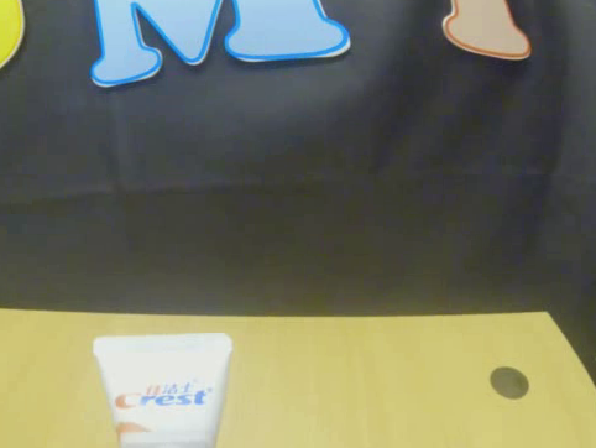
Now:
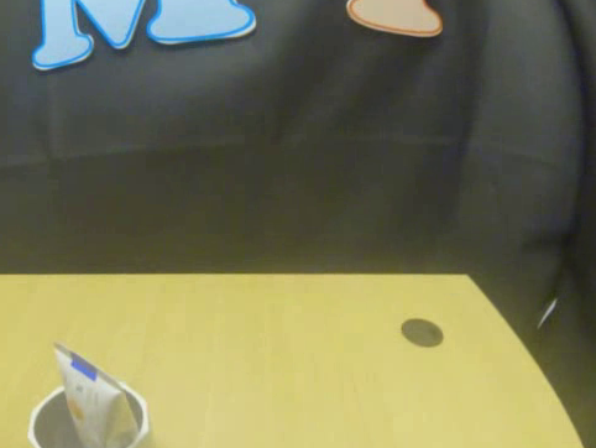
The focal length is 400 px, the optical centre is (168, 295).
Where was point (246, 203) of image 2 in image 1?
[337, 240]
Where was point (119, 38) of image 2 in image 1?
[192, 53]
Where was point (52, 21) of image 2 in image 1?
[111, 31]
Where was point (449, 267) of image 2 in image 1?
[529, 305]
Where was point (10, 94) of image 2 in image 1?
[68, 113]
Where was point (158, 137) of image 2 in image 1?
[243, 167]
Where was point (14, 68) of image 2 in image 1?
[70, 84]
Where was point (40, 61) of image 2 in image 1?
[100, 76]
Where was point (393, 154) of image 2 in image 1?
[486, 188]
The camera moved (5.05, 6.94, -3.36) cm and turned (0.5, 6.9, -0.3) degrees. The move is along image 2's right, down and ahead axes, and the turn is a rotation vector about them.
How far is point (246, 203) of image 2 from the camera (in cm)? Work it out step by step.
In image 1: (337, 240)
Lens distortion: too large to triangulate
Depth ≈ 53.1 cm
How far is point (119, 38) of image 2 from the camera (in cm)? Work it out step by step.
In image 1: (192, 53)
Lens distortion: too large to triangulate
Depth ≈ 44.5 cm
